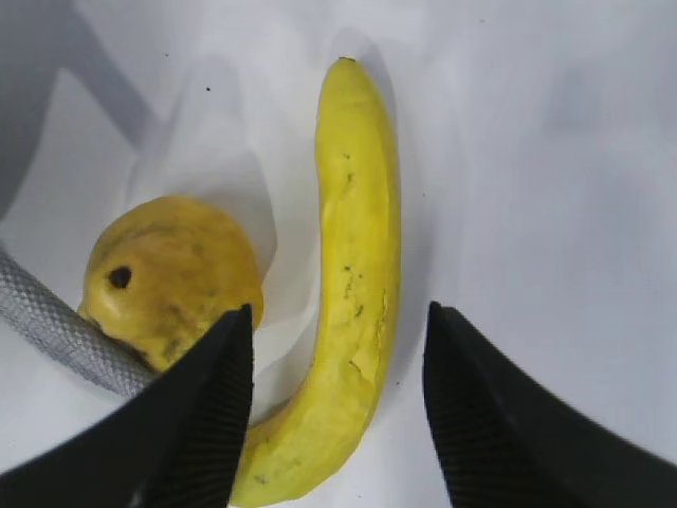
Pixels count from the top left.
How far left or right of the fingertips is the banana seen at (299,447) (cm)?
1.4 left

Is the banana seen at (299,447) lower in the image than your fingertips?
yes

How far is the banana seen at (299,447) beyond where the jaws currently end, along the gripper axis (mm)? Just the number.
63

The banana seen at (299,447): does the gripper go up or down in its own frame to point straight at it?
down

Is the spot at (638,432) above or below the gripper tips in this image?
below

